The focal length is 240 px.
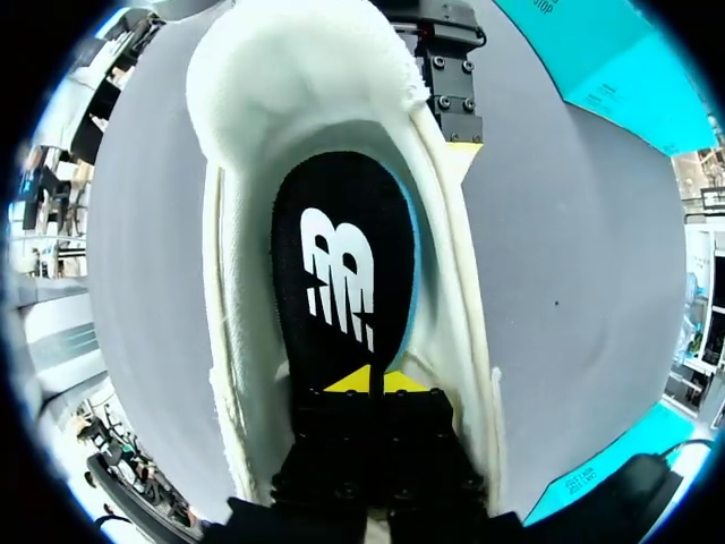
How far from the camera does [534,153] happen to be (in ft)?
0.402

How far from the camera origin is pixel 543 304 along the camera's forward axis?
13.4 centimetres

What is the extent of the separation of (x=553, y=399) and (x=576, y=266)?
111mm

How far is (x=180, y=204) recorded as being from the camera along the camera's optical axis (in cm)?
13.6

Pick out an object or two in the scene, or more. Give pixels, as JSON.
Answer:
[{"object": "insole", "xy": [335, 262]}]

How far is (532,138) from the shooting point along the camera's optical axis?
0.398 ft

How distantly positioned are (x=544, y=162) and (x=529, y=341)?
127 mm

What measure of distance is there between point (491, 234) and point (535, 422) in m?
0.165

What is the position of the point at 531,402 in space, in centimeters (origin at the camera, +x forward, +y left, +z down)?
(14.2, -12.3, 9.9)

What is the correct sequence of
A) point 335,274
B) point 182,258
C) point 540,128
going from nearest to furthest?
point 335,274 → point 540,128 → point 182,258

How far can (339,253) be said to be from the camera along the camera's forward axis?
96 millimetres

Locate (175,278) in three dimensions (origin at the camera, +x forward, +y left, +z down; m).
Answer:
(0.142, 0.166, -0.001)

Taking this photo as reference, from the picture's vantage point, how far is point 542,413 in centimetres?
14.3

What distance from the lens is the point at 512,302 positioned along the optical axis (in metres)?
0.134

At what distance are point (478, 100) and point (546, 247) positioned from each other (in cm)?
11.2

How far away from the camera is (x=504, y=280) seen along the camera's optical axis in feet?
0.437

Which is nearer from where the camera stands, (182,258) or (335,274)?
(335,274)

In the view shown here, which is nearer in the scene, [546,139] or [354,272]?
[354,272]
